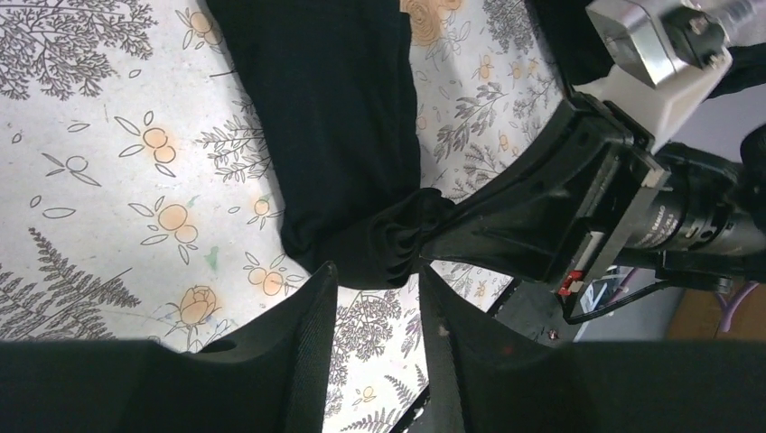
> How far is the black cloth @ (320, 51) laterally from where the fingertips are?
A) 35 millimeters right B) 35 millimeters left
B) 35 millimeters left
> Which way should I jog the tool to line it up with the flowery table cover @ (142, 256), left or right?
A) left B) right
A) left
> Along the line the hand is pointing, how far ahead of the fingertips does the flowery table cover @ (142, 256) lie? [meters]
0.017 meters
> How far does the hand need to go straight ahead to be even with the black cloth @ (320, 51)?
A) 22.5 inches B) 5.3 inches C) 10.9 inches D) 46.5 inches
B) 5.3 inches
